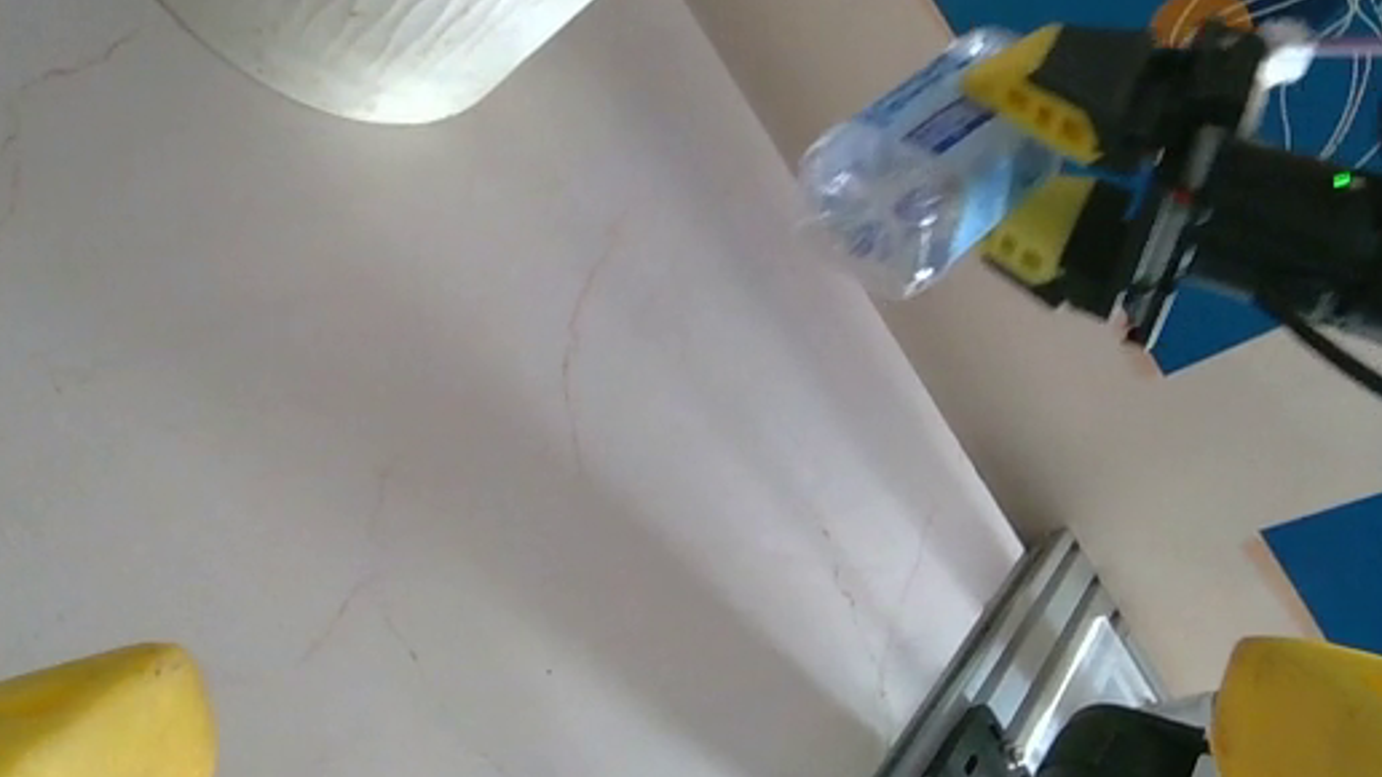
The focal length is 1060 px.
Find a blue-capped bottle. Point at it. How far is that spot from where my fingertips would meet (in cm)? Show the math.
Where the fingertips would meet: at (710, 696), depth ~ 9.4 cm
Blue-capped bottle: at (914, 178), depth ~ 37.9 cm
Ahead = object depth - fingertip depth = 37.9 - 9.4 = 28.5 cm
Right of the fingertips ~ 7.8 cm
Down from the fingertips ~ -8.0 cm
Straight-line distance = sqrt(ahead**2 + right**2 + down**2) = sqrt(28.5**2 + 7.8**2 + (-8.0)**2) = 30.6 cm
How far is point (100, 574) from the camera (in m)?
0.356
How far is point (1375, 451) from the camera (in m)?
0.669
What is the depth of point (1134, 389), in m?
0.746
